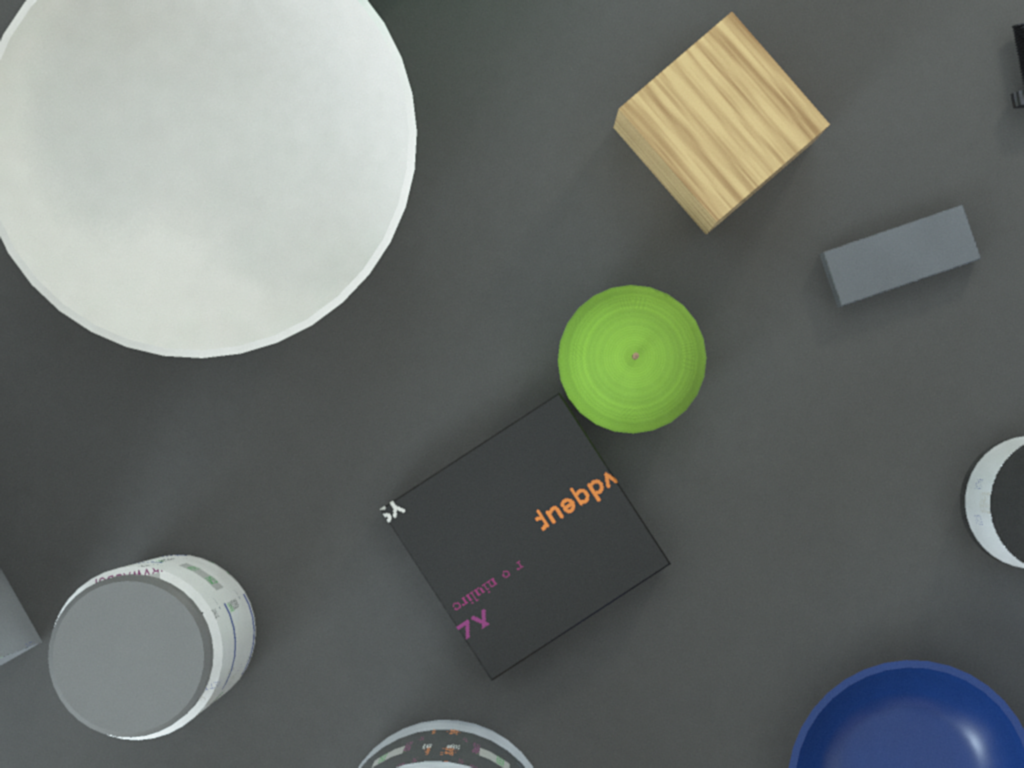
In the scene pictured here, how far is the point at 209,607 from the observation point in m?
0.99

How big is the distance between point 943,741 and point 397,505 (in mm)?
250

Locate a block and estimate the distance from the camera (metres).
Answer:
(900, 256), 1.112 metres

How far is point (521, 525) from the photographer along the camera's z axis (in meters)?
1.10

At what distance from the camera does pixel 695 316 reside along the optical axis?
3.694 feet

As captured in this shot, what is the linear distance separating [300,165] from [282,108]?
0.083ft

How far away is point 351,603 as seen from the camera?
1.12 m

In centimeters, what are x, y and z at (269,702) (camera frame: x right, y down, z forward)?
(-10.2, 13.4, 112.2)

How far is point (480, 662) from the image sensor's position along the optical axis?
1.09 meters

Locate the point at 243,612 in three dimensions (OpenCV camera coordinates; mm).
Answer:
(-109, 93, 1084)

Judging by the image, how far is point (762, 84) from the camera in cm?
106.8

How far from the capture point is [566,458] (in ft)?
3.60

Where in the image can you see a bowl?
(201,163)

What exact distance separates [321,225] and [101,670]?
233mm

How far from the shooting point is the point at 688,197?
1086 millimetres

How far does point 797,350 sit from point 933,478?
7.9 cm
